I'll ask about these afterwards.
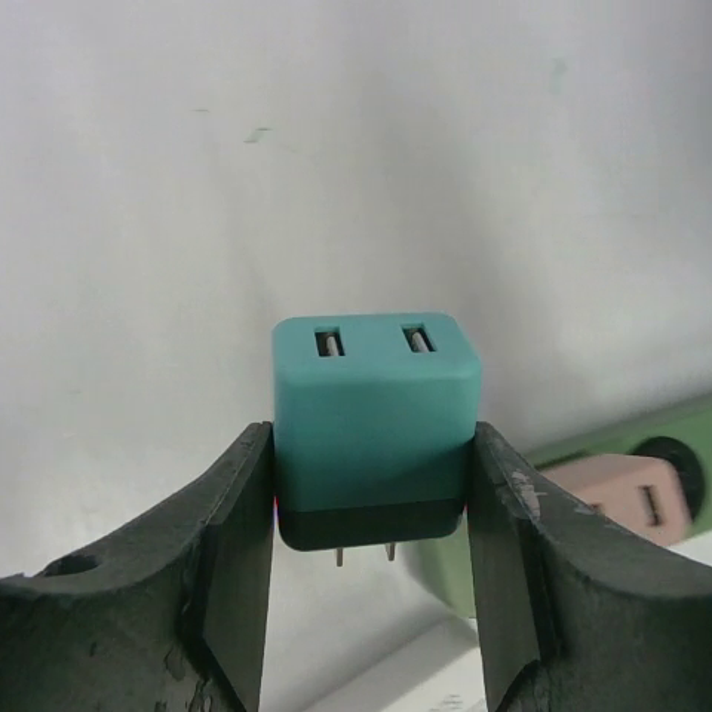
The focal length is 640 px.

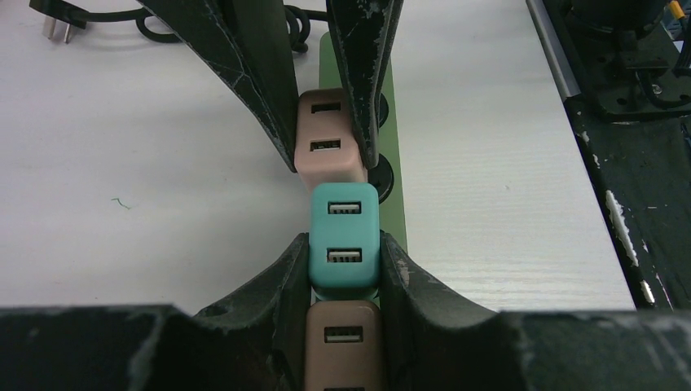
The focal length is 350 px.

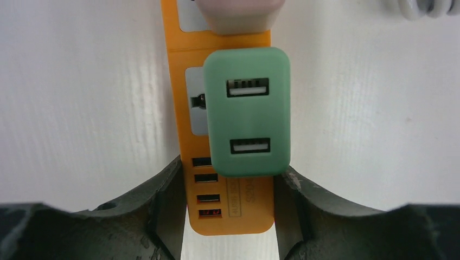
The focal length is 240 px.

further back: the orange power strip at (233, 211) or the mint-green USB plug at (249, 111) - The orange power strip.
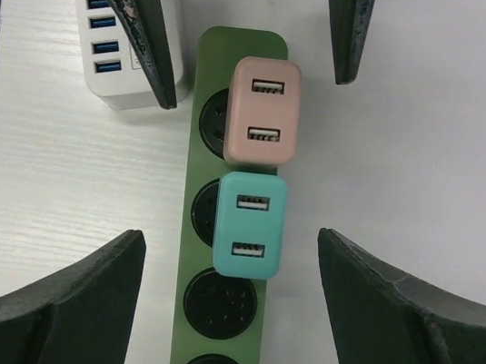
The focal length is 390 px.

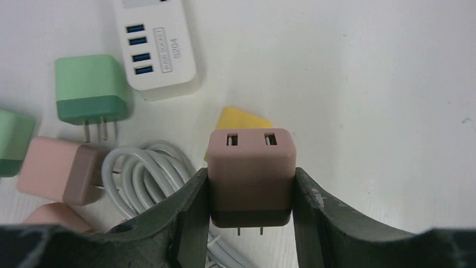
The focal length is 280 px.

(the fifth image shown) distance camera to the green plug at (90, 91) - 191 mm.
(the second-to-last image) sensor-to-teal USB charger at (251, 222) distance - 148 mm.
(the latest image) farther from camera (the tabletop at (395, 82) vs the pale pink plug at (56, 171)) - The tabletop.
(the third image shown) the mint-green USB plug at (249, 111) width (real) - 31 mm.
